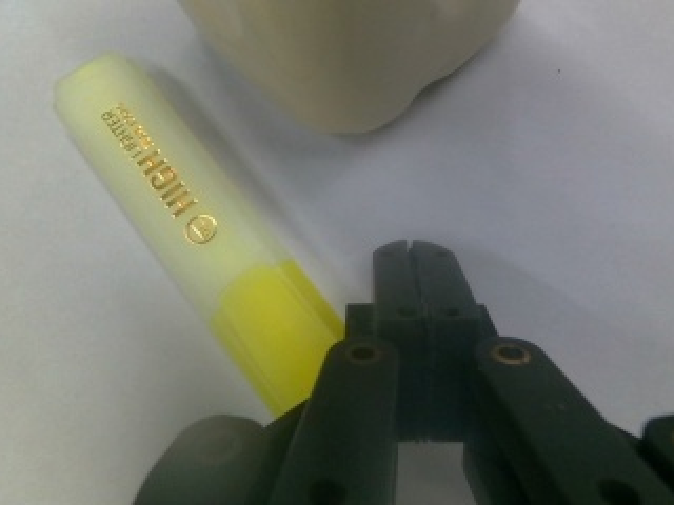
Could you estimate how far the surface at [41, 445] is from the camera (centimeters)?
11.2 cm.
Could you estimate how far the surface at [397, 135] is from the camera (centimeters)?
12.7 cm.
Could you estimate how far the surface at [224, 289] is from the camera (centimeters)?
10.9 cm.
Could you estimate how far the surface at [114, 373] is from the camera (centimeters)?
11.5 cm.
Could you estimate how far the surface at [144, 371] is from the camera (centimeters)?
11.4 cm.
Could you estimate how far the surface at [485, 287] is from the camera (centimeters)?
11.2 cm.
